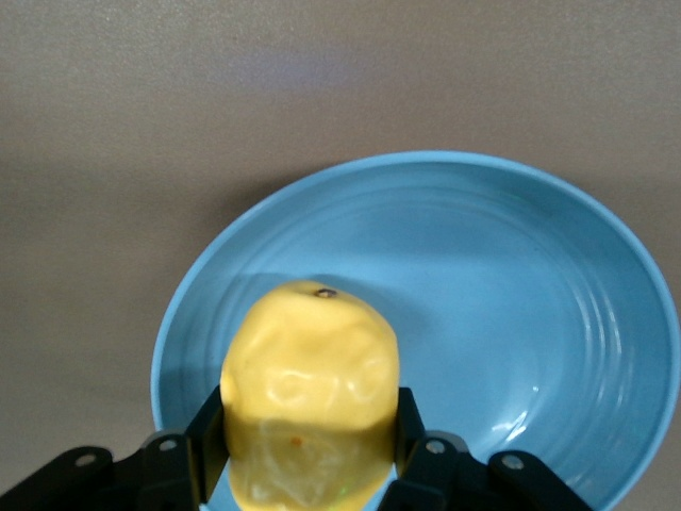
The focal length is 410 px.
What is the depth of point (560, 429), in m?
0.175
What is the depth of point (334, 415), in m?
0.120
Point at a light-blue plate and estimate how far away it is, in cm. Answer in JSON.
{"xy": [528, 308], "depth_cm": 16.2}
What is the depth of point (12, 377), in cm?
17.5
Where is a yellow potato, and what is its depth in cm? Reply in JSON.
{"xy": [311, 377], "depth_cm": 12.0}
